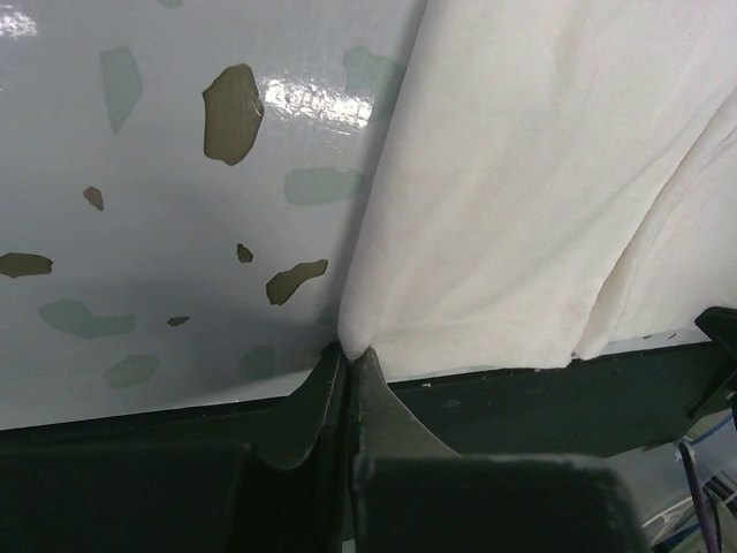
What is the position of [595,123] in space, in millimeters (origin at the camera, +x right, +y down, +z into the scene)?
(67, -47, 135)

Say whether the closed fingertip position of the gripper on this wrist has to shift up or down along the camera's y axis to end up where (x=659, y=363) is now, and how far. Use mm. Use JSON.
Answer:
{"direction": "down", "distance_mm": 27}

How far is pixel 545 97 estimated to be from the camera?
123mm

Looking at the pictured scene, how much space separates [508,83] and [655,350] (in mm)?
224

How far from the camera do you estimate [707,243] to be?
0.214m

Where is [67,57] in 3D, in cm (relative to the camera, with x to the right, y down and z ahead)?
(-5.3, -3.8, 7.6)

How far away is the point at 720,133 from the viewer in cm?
16.4

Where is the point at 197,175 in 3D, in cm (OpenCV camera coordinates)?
(-3.9, -2.3, 9.7)

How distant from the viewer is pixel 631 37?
0.123 metres

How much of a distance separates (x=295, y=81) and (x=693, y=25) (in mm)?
119

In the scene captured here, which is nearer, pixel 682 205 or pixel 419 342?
pixel 419 342

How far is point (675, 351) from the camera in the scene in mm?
280

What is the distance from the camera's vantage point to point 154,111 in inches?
3.38

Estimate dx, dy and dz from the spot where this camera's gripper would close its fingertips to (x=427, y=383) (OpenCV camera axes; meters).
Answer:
(0.029, 0.018, 0.036)

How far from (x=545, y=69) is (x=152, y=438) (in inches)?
6.07

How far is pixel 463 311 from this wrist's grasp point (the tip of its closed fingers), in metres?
0.045

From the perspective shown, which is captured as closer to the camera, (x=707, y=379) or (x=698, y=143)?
(x=698, y=143)

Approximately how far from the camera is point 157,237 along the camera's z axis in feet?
0.332

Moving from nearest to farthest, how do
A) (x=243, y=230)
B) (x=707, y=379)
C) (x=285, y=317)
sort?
(x=243, y=230) < (x=285, y=317) < (x=707, y=379)

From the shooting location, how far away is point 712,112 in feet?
0.507

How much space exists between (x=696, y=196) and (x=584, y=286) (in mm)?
61

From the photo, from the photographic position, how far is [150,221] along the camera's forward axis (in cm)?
9.8

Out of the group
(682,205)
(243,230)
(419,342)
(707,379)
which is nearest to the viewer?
(243,230)

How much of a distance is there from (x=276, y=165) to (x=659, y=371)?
0.286 metres

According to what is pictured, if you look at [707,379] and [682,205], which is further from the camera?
[707,379]

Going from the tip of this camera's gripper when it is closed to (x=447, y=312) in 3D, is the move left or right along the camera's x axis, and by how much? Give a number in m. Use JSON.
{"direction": "right", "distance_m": 0.033}

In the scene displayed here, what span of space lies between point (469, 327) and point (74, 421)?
130mm
